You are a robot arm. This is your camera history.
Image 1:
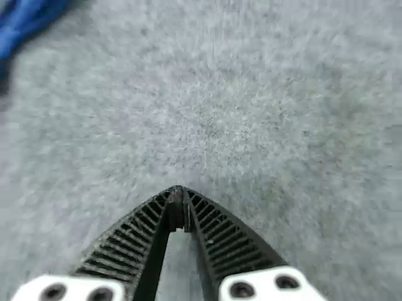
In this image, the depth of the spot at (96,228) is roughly 14.4 cm.
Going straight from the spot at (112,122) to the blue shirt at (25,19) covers 7.7 cm.
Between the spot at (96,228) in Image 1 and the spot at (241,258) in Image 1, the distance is 8.7 cm.
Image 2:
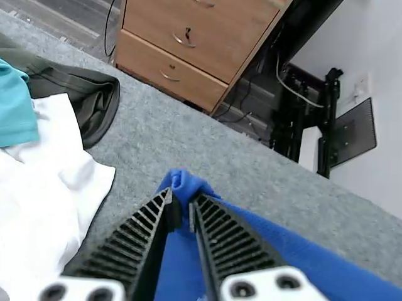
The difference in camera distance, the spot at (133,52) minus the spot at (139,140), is 64.0 cm.
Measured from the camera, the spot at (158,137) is 37.7 cm away.
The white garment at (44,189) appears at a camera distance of 29.2 cm.
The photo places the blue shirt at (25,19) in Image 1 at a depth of 16.0 cm.
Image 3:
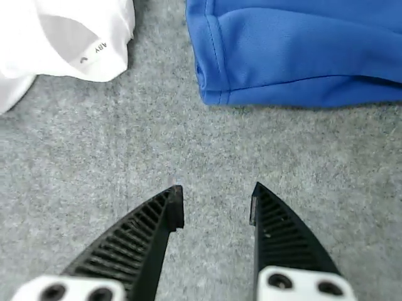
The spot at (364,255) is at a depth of 21.2 cm.
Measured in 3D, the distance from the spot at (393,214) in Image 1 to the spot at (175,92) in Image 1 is 12.5 cm.
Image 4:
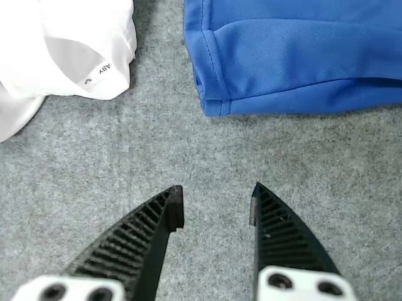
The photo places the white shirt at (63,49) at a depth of 18.3 cm.
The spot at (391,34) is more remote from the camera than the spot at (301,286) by 10.2 cm.
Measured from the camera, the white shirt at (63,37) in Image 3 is 18.7 cm away.
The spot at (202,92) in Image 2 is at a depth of 105.1 cm.
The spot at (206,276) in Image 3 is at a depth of 22.4 cm.
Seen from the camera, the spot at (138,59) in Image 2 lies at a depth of 102.1 cm.
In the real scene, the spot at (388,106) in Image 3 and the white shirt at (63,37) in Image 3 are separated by 22.3 cm, point to point.
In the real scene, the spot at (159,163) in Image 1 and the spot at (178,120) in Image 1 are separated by 2.6 cm, point to point.
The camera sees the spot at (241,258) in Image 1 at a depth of 8.4 cm.
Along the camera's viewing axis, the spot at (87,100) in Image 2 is 35.4 cm out.
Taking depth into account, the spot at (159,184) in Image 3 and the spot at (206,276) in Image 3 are 8.1 cm apart.
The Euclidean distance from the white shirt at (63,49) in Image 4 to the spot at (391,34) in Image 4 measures 20.2 cm.
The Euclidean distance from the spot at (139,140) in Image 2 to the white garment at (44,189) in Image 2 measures 12.3 cm.
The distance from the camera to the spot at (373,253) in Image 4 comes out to 18.6 cm.
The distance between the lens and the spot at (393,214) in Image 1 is 13.7 cm.
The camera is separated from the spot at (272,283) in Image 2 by 7.3 cm.
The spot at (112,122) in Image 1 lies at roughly 15.8 cm from the camera.
